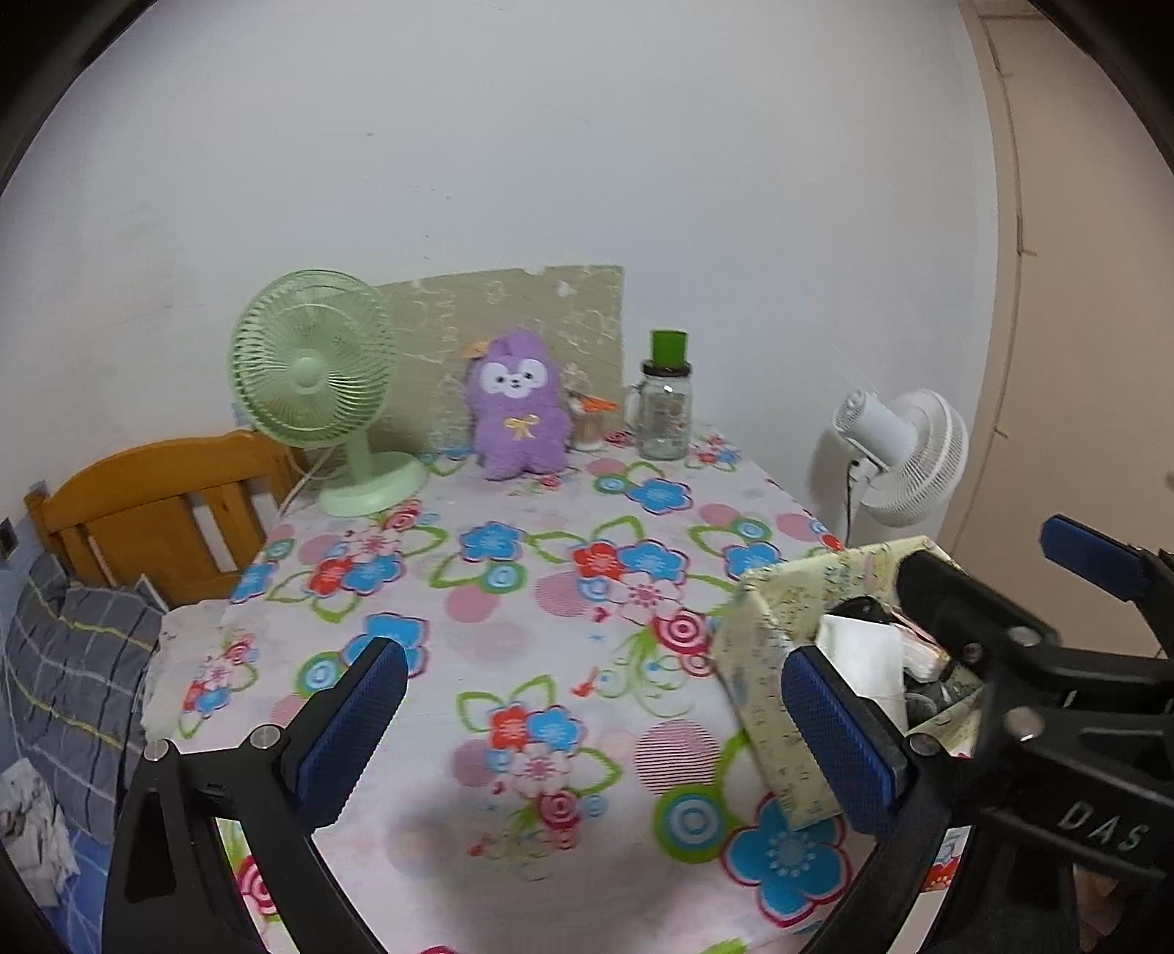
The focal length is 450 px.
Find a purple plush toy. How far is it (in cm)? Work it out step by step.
Pixel: (515, 395)
Edge pixels: (470, 410), (560, 397)
Size in pixels = sqrt((560 - 470)^2 + (410 - 397)^2) = 91 px
Physical size ≈ 12.8 cm
Depth = focal length * physical size / size in pixels = 450 * 12.8 / 91 = 63.3 cm
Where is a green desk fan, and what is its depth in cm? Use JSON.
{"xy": [312, 352], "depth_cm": 39.2}
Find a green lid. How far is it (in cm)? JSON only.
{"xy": [670, 346], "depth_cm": 58.3}
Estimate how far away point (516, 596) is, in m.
0.414
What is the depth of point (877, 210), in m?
0.629
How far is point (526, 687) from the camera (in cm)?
32.3
